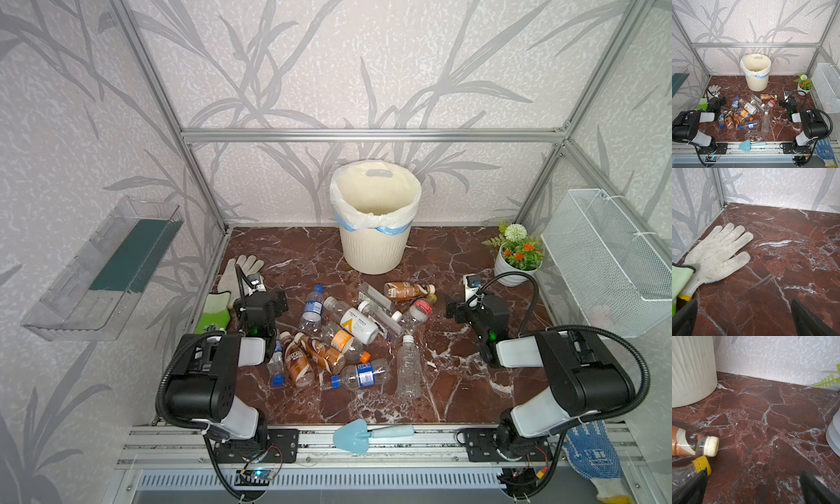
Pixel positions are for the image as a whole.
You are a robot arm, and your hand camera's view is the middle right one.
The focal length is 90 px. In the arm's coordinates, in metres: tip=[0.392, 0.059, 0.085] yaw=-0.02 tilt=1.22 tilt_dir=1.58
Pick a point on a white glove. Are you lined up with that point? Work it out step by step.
White glove: at (716, 253)
Going straight down, the gripper lands at: (746, 320)
Offset right in the image ≈ -0.068 m
Offset up in the image ≈ 0.123 m
Image right, in the arm's axes = (cos(yaw), sin(yaw)) = (cos(-0.02), sin(-0.02)) = (1.000, -0.020)
Image up, in the arm's axes = (-sin(yaw), cos(yaw)) = (0.020, 1.000)
Move = offset right × image right + offset up × image up = -0.068 × (1.000, -0.020) + 0.123 × (0.020, 1.000) = (-0.066, 0.124) m
New position = tip + move = (0.392, 0.059) + (-0.066, 0.124) = (0.326, 0.183) m
Distance to move = √((-0.066)² + 0.124²) = 0.140 m
Lined up (within 0.02 m)? 0.140 ≥ 0.02, so no
